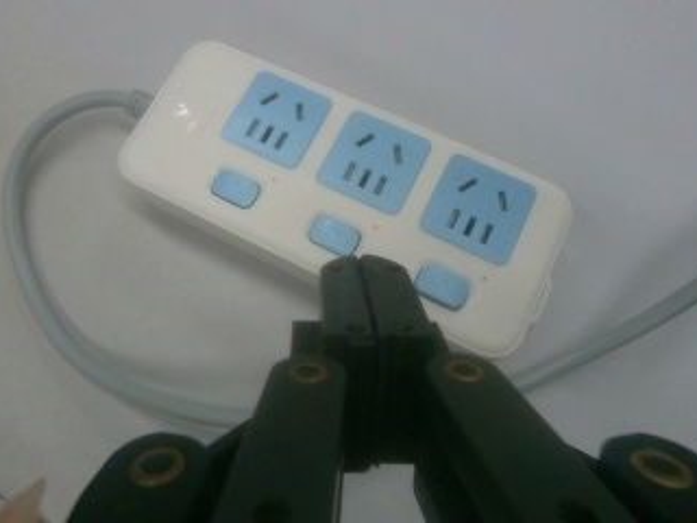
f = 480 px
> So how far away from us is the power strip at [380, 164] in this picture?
around 17.7 centimeters
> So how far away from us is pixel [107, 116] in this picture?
around 21.3 centimeters
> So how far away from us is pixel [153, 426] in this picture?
around 18.1 centimeters
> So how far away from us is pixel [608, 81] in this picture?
around 22.1 centimeters
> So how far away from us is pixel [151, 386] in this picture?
around 18.5 centimeters
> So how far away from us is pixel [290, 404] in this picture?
around 6.4 centimeters
